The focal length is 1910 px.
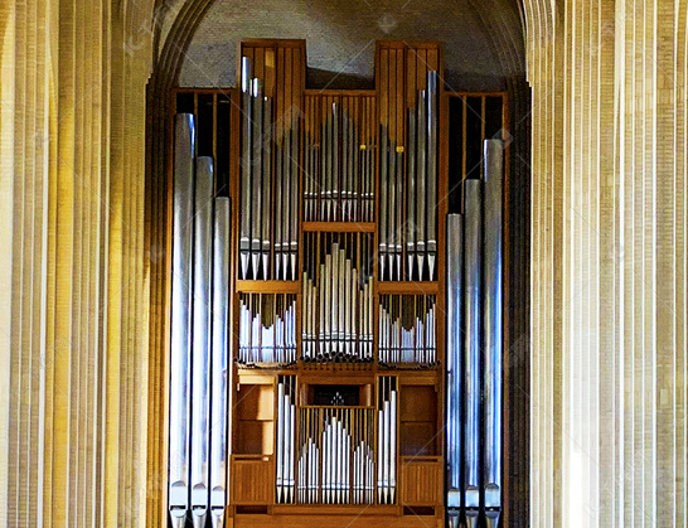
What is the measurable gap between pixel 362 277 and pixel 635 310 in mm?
13745

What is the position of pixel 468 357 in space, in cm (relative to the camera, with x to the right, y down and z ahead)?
(261, 196, 4009)

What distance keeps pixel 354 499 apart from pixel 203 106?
9472mm

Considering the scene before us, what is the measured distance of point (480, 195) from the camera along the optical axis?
4085 centimetres

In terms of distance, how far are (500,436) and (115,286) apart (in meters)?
8.65

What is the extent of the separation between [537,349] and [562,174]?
3.78m

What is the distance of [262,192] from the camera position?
1609 inches

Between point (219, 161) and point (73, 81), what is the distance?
34.8ft

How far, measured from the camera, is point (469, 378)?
1572 inches

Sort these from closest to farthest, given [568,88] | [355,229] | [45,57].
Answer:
1. [45,57]
2. [568,88]
3. [355,229]

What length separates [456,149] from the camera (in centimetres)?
4147

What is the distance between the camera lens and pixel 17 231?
88.7 feet

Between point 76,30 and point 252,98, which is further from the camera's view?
point 252,98

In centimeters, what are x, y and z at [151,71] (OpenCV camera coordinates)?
(-414, -415, 4144)

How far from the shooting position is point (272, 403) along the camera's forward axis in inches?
1574

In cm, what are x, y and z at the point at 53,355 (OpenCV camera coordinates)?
(-467, 148, 3068)

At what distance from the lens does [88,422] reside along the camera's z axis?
33.4m

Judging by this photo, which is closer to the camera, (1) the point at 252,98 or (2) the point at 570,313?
(2) the point at 570,313

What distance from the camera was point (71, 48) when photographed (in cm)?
3178

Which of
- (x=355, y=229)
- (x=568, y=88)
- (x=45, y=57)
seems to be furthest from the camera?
(x=355, y=229)

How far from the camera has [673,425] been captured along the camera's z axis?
26.0m

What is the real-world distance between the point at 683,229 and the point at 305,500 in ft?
48.5
